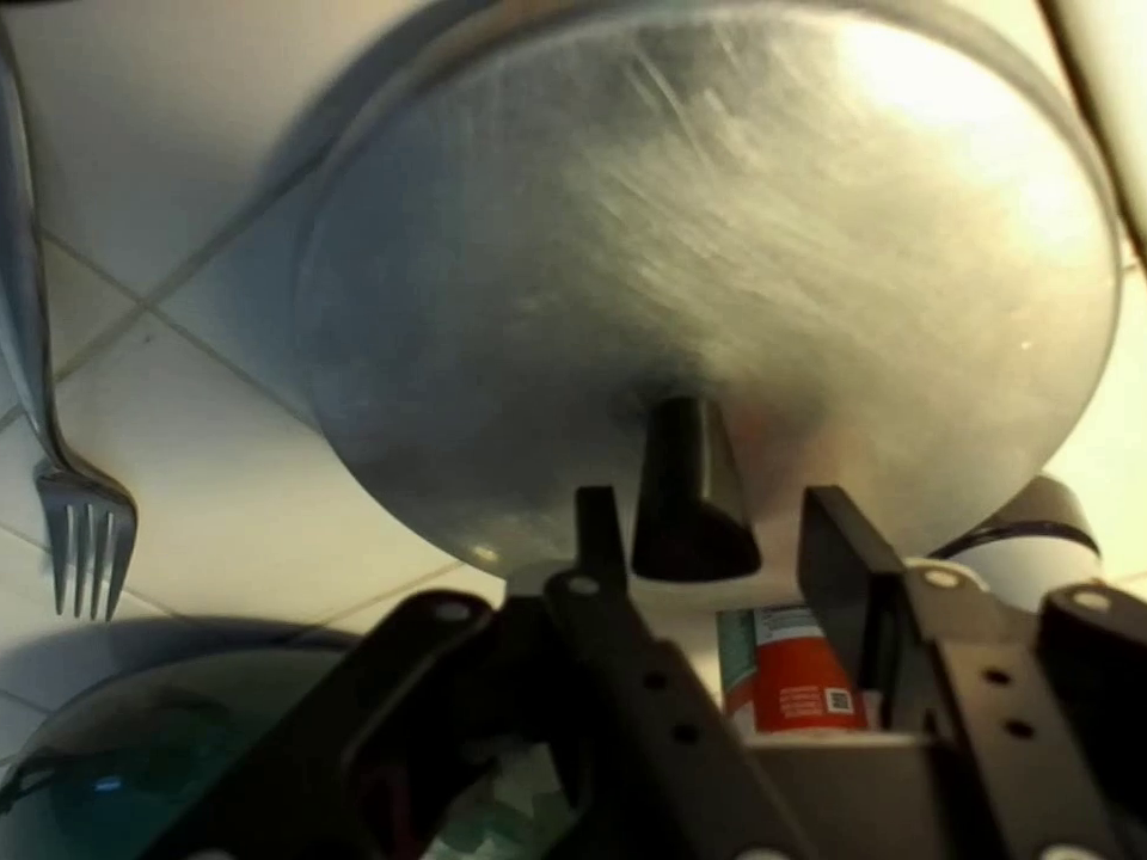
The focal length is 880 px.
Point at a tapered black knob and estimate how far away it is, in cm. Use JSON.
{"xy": [692, 483], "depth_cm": 14.4}
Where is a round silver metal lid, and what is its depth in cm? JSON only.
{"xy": [719, 264], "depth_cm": 14.0}
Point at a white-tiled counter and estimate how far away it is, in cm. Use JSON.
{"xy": [228, 479], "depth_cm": 24.0}
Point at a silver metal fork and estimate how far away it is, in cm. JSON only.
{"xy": [85, 513], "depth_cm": 24.6}
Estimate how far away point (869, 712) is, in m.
0.217
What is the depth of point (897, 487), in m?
0.175
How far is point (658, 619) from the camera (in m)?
0.280
